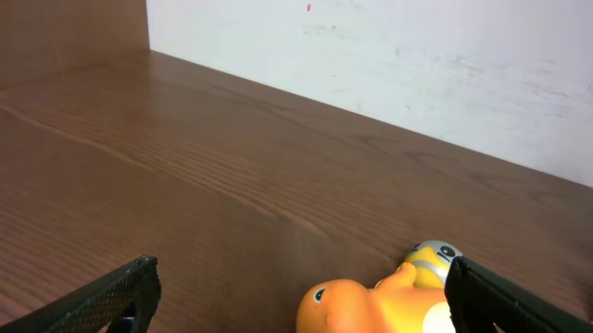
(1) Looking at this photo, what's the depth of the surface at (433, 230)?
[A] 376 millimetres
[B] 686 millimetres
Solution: A
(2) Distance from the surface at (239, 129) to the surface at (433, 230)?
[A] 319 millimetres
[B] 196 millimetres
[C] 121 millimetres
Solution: A
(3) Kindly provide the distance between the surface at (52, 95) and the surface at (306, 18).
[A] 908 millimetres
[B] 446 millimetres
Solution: B
